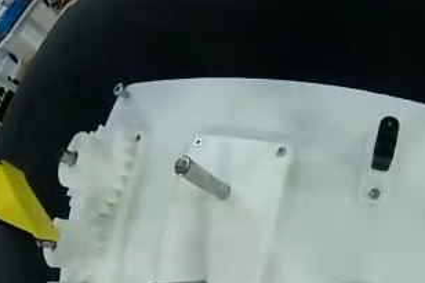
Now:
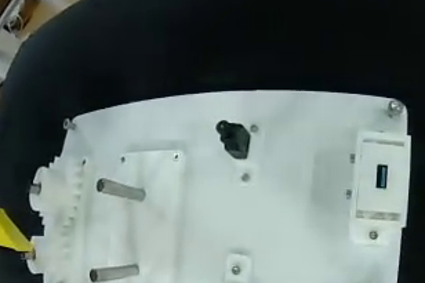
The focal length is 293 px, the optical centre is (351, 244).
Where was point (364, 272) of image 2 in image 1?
out of view
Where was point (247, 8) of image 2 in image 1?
[357, 5]
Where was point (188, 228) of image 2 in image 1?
[286, 244]
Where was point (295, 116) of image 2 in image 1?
out of view
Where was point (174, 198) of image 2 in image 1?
[271, 203]
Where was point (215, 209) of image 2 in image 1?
[328, 226]
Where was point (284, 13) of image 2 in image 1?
[401, 19]
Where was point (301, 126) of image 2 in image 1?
out of view
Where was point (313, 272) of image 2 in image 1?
out of view
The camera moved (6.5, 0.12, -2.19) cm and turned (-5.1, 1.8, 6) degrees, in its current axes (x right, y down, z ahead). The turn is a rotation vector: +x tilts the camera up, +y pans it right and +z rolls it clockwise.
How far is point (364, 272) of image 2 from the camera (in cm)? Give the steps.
Same point in image 1: out of view, so can't triangulate
Depth by eye ~ 16.7 cm
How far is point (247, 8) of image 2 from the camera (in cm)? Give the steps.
Same point in image 1: (357, 5)
Lens distortion: too large to triangulate
Depth by eye ~ 17.0 cm
